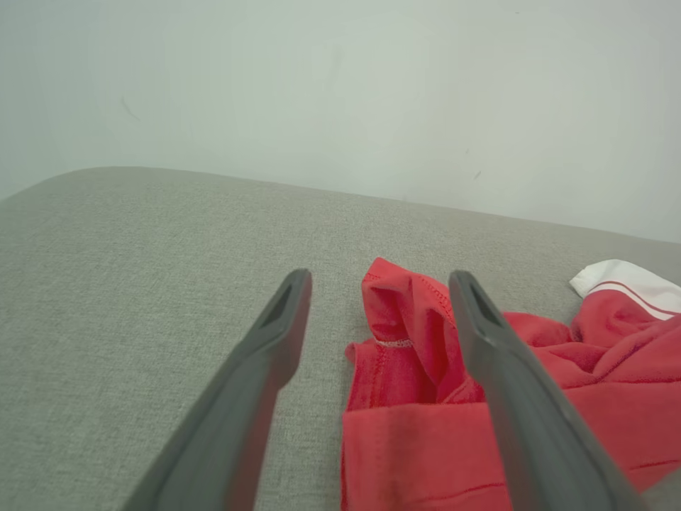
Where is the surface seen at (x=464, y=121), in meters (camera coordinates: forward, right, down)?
(0.549, 0.203, -0.221)

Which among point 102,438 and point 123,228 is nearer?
point 102,438

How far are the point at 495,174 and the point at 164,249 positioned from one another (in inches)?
21.18

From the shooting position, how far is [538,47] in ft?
1.617

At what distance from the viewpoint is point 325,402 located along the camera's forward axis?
180 mm

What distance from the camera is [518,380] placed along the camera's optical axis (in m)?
0.066

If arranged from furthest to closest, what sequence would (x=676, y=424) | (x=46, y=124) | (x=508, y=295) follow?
(x=46, y=124) → (x=508, y=295) → (x=676, y=424)

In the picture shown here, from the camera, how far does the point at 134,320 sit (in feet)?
0.704

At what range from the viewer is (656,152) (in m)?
0.555

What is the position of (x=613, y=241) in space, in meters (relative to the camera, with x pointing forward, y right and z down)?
(0.409, 0.354, -0.019)

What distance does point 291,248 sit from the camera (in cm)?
29.2

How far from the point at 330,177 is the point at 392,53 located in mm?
212

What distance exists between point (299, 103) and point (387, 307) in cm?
46.1

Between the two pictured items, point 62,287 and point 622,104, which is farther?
point 622,104

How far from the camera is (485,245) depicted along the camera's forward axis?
1.118ft

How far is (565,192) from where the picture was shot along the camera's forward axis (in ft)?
1.970

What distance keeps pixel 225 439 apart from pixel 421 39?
1.893 ft

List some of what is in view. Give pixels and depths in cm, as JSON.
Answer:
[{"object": "bunched hem", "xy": [402, 333], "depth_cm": 18.3}]
